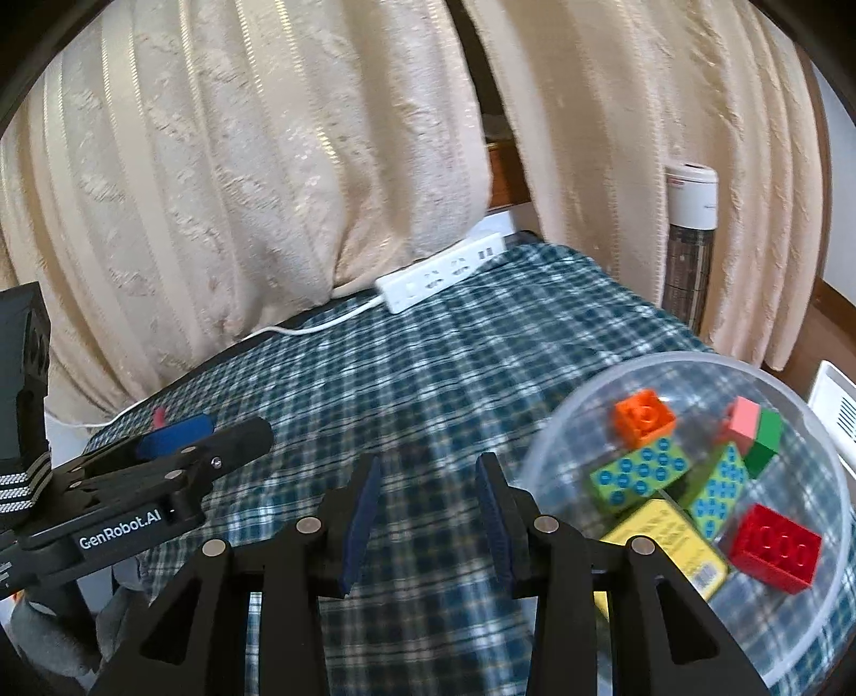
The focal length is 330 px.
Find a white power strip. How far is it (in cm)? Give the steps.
Pixel: (414, 284)
Edge pixels: (435, 254), (450, 286)
Size in pixels = sqrt((450 - 435)^2 + (286 - 254)^2) = 35 px
Real size: about 4.7 cm
Depth = focal length * real size / size in pixels = 330 * 4.7 / 35 = 44.3 cm
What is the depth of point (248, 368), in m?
0.44
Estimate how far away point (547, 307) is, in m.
0.33
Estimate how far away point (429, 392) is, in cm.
28.3
